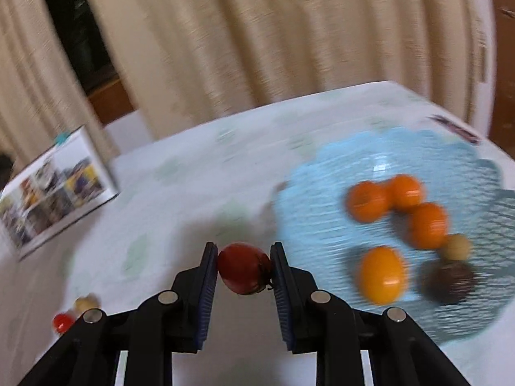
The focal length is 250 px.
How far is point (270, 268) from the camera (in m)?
0.11
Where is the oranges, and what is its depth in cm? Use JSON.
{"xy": [367, 201], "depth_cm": 19.6}
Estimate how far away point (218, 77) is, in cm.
57.7
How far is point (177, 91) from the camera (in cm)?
65.0
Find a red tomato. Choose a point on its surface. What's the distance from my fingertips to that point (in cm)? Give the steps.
Where the fingertips would meet: at (243, 257), depth ≈ 12.9 cm
Red tomato: at (245, 267), depth ≈ 11.1 cm
Ahead = object depth - fingertip depth = 11.1 - 12.9 = -1.8 cm
Right of the fingertips ≈ 0.0 cm
Down from the fingertips ≈ 0.0 cm
Straight-line distance = √(ahead² + right² + down²) = √((-1.8)² + 0.0² + 0.0²) = 1.8 cm
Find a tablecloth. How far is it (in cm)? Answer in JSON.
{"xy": [179, 182], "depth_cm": 37.6}
